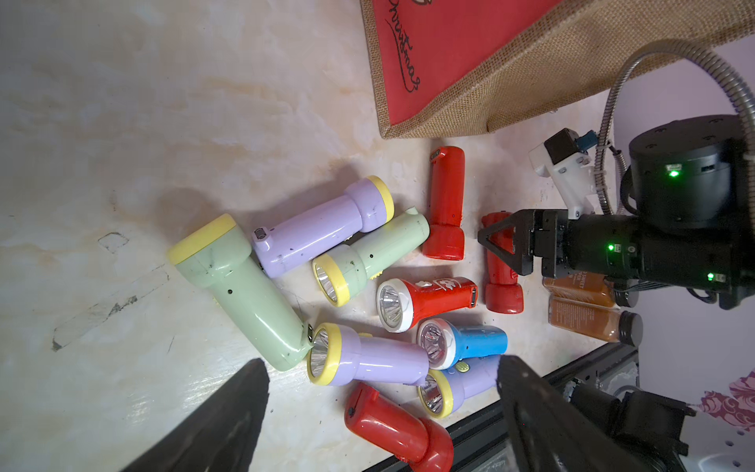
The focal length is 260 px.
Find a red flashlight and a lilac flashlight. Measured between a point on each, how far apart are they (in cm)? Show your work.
Red flashlight: at (418, 439), depth ~ 26.1 cm
Lilac flashlight: at (287, 244), depth ~ 20.3 cm
Gap across the image ~ 21.5 cm
Depth gap = 26.1 - 20.3 = 5.8 cm
Total distance = sqrt(gap across the image**2 + depth gap**2) = sqrt(21.5**2 + 5.8**2) = 22.3 cm
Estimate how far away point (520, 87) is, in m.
0.29
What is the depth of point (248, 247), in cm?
19.4
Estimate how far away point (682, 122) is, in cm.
20.4
